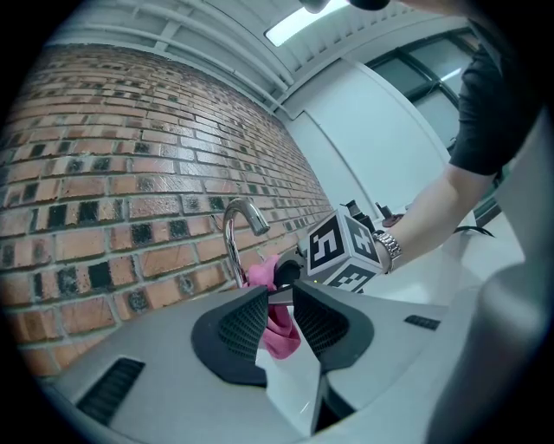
From the camera, how far is the faucet near (231, 244) in metres? Number only. 0.253
Relative to the camera, is the cloth near (259, 274) farther off than the spot at pixel (315, 150)? Reply YES or NO. NO
Please tell me the depth of the spot at pixel (241, 190) as seen from the camera. [metres] Number only. 0.463
How much more distant from the viewpoint is the spot at pixel (347, 138) than the spot at pixel (336, 286) in metres? Number only. 1.094
Tell me the distance from the camera to the spot at pixel (226, 173). [metres] Number only. 0.437
